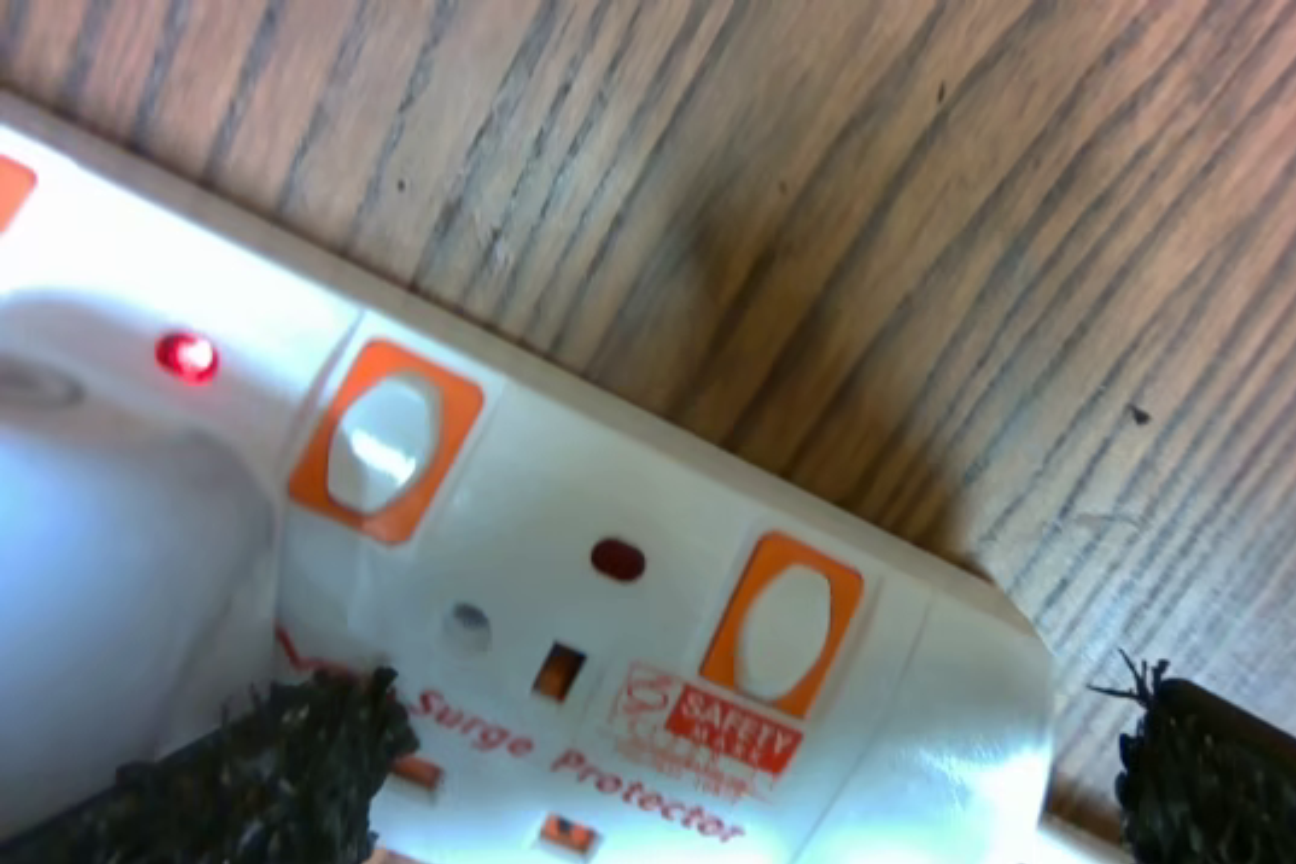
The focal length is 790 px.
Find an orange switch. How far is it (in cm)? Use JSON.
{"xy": [797, 594], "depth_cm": 10.1}
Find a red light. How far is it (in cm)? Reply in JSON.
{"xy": [184, 351], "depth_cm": 8.9}
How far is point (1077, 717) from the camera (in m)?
0.133
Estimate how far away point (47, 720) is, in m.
0.063
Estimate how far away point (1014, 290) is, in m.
0.115
